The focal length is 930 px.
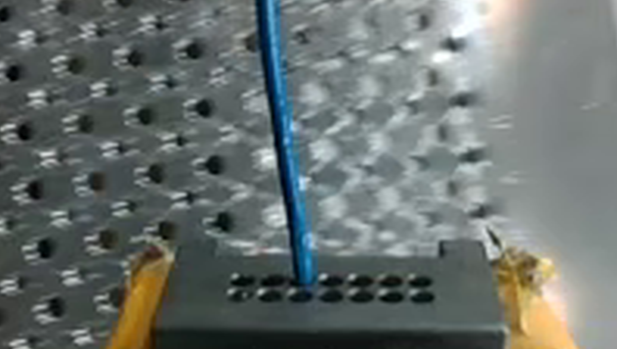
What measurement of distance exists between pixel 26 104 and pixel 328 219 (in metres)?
0.107

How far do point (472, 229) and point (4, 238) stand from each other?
0.158 m

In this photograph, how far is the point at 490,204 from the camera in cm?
32.4

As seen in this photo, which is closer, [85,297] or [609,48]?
[85,297]

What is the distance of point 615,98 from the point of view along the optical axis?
0.330 meters

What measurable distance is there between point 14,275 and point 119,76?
0.075 m

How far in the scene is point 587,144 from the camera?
32.9cm

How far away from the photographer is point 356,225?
1.047 feet

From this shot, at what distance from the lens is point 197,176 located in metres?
0.315

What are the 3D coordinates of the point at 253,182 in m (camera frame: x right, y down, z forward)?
(-0.018, 0.003, 0.317)

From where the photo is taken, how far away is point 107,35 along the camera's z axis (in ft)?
1.040

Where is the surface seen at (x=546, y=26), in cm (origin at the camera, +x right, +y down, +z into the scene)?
(8.4, -5.2, 33.1)

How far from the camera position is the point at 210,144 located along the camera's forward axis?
31.7 centimetres

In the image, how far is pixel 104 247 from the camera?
312 millimetres

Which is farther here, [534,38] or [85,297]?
[534,38]

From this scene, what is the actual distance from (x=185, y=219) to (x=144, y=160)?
24 mm
